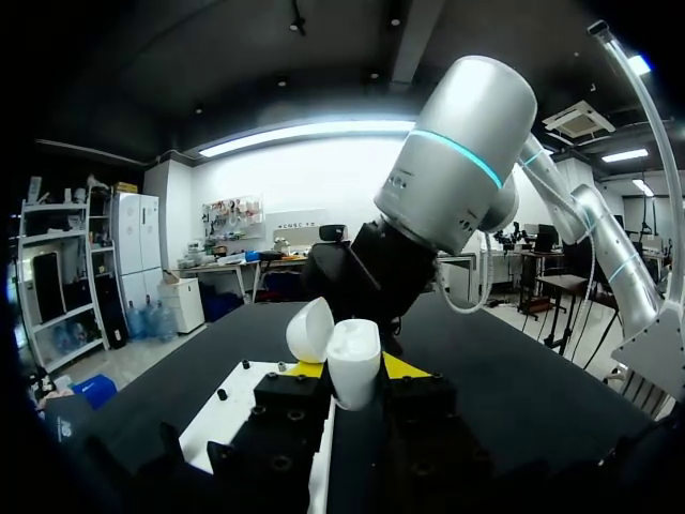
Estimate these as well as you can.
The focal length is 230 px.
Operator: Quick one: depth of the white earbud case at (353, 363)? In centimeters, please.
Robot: I'd estimate 9.8 cm.
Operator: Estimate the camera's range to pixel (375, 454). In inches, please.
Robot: 6.1 in from the camera.
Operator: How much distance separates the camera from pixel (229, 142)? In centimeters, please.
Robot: About 239.6 cm.
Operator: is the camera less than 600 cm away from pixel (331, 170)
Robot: Yes
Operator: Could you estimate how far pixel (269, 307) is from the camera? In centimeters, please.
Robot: Estimated at 63.1 cm.
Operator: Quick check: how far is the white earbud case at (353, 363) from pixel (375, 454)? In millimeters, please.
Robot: The distance is about 139 mm.
